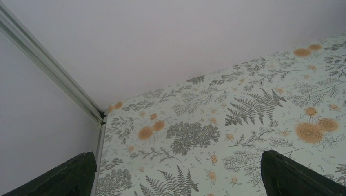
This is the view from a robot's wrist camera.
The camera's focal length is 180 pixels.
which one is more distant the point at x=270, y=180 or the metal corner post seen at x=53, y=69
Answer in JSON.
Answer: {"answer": "metal corner post seen at x=53, y=69"}
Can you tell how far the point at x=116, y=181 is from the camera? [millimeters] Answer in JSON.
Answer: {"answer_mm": 396}
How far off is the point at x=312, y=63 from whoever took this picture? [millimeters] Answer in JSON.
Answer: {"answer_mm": 464}
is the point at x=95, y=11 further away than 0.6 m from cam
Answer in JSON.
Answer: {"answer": false}
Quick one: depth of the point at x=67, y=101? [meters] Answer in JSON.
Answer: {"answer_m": 0.478}
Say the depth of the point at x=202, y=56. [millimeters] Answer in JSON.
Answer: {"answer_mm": 503}
